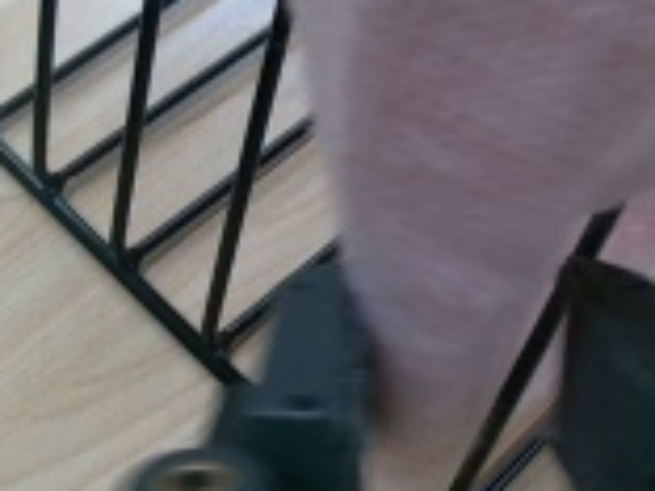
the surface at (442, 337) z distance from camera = 9.4 cm
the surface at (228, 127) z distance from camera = 23.2 cm
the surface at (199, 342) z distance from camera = 19.5 cm
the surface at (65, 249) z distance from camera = 21.5 cm
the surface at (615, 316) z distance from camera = 8.9 cm
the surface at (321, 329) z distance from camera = 9.3 cm
